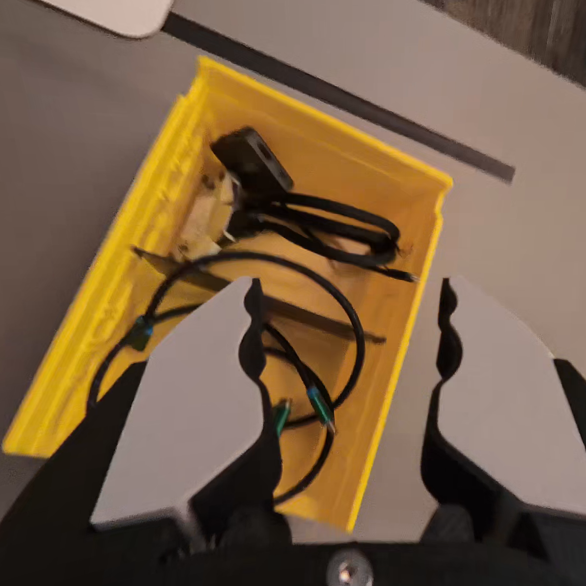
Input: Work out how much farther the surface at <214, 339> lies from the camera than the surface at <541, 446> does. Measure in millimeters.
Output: 38 millimetres
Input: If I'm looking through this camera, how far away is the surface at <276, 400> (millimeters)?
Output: 363 millimetres
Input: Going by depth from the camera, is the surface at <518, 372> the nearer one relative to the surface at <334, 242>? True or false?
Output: true
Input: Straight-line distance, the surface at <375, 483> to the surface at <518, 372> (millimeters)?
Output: 333 millimetres
